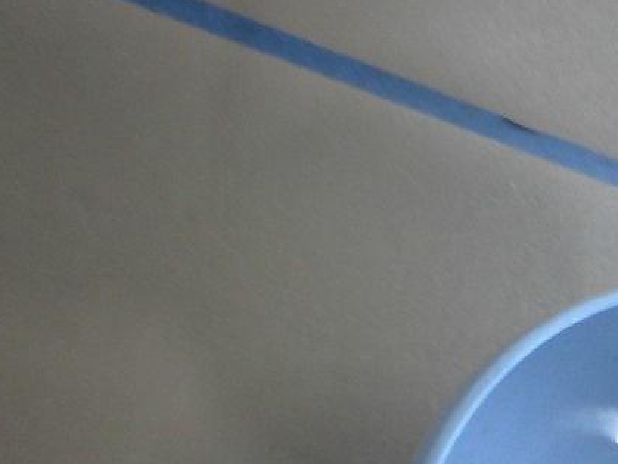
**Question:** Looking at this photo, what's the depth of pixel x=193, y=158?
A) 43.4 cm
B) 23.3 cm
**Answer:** B

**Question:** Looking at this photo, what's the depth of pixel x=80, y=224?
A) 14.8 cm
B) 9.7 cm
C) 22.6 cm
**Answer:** C

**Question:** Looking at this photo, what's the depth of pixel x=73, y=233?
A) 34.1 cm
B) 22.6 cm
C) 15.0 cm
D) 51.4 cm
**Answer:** B

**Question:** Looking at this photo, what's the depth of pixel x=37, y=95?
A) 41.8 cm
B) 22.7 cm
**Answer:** B

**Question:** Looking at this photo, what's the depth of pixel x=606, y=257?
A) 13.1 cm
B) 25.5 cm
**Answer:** B

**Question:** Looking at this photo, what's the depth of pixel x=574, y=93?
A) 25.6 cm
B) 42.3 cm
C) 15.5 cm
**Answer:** A

